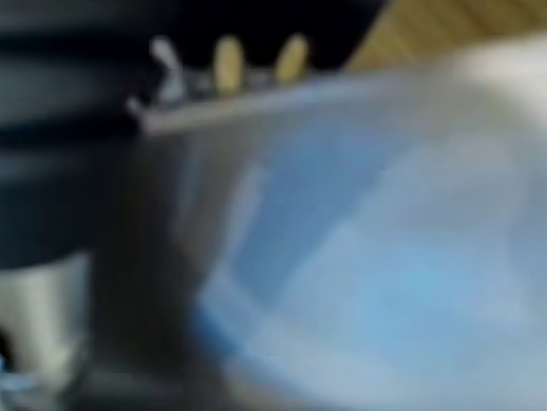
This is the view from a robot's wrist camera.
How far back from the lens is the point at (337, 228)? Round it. 4 inches
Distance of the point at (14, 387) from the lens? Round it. 3 inches
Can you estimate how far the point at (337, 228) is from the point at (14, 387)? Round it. 4 inches
